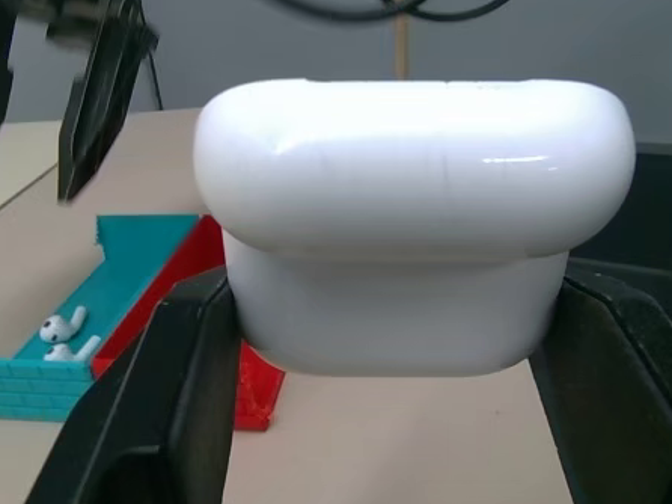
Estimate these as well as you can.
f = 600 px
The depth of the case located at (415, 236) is 2.7 inches.
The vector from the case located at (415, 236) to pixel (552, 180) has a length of 0.6 inches.
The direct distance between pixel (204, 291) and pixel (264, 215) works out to 0.9 inches.
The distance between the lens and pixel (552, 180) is 2.5 inches.
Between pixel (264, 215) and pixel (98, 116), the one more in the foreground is pixel (264, 215).
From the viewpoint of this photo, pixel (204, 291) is 3.3 inches away.
